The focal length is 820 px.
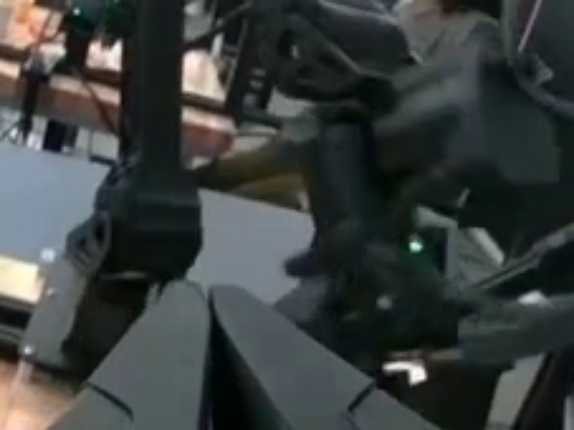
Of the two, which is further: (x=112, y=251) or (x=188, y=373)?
(x=112, y=251)

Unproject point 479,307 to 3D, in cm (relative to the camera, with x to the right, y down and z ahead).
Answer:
(8.8, 4.3, 41.1)

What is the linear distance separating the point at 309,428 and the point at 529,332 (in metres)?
0.35

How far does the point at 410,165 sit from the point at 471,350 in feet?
0.30

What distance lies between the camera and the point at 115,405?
69mm

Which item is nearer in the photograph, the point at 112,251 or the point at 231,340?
the point at 231,340

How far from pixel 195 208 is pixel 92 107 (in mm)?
1044

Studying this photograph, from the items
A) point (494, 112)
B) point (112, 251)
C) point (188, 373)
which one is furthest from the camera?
point (112, 251)

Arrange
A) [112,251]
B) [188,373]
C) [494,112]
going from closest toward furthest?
1. [188,373]
2. [494,112]
3. [112,251]

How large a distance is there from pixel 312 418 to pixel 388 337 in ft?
1.19

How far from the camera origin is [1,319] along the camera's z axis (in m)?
0.67

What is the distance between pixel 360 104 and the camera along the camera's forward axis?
0.44 metres

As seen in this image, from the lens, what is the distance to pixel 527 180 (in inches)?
16.09

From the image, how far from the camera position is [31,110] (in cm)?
157.5

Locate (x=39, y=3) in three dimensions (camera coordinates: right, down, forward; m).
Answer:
(-0.679, -0.580, 2.146)

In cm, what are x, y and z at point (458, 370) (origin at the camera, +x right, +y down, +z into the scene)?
(8.0, 7.5, 42.0)

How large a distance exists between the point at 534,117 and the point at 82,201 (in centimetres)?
125.7

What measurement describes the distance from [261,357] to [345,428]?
15mm

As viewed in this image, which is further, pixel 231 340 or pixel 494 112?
pixel 494 112

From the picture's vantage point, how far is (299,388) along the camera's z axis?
0.249 ft

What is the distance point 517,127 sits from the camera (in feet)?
1.35

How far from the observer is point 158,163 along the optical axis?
615 millimetres

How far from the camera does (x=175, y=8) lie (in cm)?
61.8
